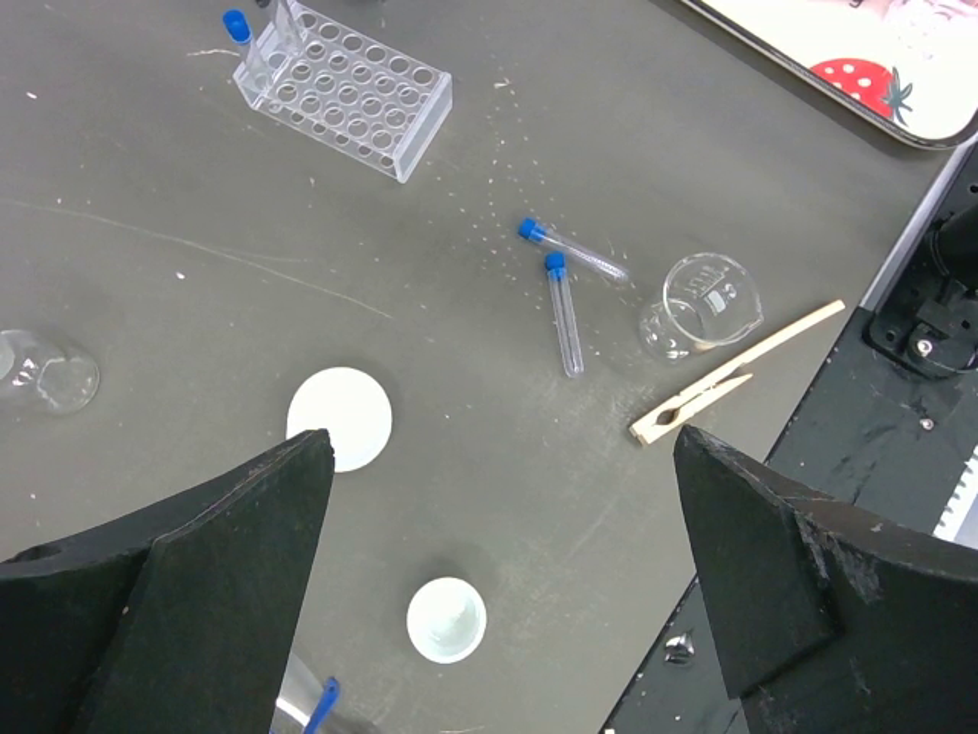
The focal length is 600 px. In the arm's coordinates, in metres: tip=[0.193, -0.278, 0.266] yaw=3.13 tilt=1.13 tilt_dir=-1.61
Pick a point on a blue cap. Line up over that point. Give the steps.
Blue cap: at (236, 23)
Going straight down, the gripper lands at: (490, 496)
Offset right in the picture: about -0.154 m
Offset up in the picture: about 0.270 m
Picture right, in the arm's axes = (cos(yaw), sin(yaw)) = (cos(3.13), sin(3.13)) = (-1.000, 0.012)
Picture up, in the arm's axes = (-sin(yaw), cos(yaw)) = (-0.012, -1.000)
Move = offset right * picture right + offset up * picture up = -0.154 * (-1.000, 0.012) + 0.270 * (-0.012, -1.000) = (0.151, -0.272) m
Goal = tip + move = (0.193, -0.278) + (0.151, -0.272) = (0.344, -0.550) m
Distance to move = sqrt(0.151^2 + (-0.272)^2) = 0.311 m
Lined up already (within 0.02 m)? 0.311 >= 0.02, so no
